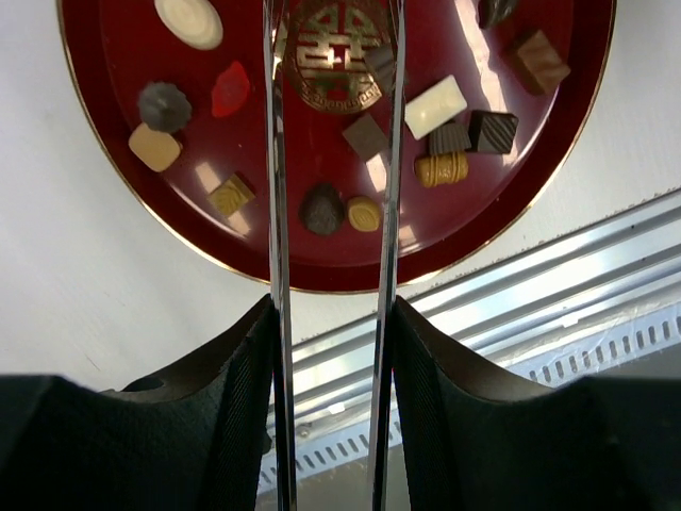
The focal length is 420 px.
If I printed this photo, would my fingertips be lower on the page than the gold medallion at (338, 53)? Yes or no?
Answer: Yes.
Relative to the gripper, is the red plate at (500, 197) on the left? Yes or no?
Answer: No
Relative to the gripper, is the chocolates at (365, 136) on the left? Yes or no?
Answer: No
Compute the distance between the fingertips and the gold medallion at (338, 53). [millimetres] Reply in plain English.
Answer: The gap is 173 mm.
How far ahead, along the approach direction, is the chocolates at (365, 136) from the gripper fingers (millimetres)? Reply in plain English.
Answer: Roughly 135 mm ahead of the tips.
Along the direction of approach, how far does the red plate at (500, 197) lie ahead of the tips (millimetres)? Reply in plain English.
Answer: Roughly 130 mm.
